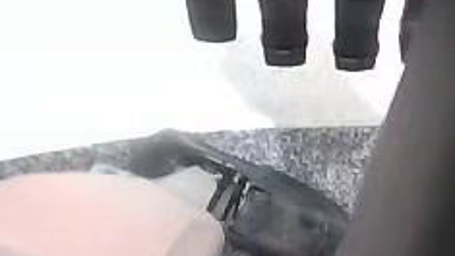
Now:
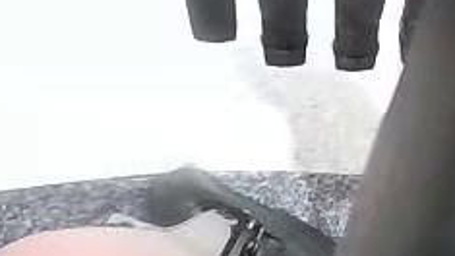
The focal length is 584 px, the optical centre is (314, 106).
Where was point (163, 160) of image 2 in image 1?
[144, 127]
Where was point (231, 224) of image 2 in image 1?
[216, 178]
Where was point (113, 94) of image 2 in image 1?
[87, 59]
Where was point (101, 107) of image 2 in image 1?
[76, 74]
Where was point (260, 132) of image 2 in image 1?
[240, 89]
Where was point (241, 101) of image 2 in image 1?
[219, 59]
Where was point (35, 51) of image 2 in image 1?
[5, 21]
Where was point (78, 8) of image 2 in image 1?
out of view
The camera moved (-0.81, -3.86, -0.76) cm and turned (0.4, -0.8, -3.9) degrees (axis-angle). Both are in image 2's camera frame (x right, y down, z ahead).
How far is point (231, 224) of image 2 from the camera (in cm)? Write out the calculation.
Same point in image 1: (216, 178)
Lens distortion: small
Without the rotation = (216, 178) rotated by (-0.4, 0.8, 3.9) degrees = (219, 175)
Parallax in y = 175 - 224 = -49 px
Pixels from centre = 175 - 106 = 69 px
Depth = (focal length * move down - pixels from centre * move ahead) / parallax = (584 * (-3.86) - 69 * (-0.76)) / (-49) = (-2254.24 - (-52.44)) / (-49) = -2201.8 / (-49) = 44.9 cm
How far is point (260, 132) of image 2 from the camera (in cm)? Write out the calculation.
Same point in image 1: (240, 89)
Lens distortion: small
Without the rotation = (240, 89) rotated by (-0.4, 0.8, 3.9) degrees = (249, 88)
Parallax in y = 88 - 132 = -44 px
Pixels from centre = 88 - 106 = -18 px
Depth = (focal length * move down - pixels from centre * move ahead) / parallax = (584 * (-3.86) - (-18) * (-0.76)) / (-44) = (-2254.24 - 13.68) / (-44) = -2267.92 / (-44) = 51.5 cm
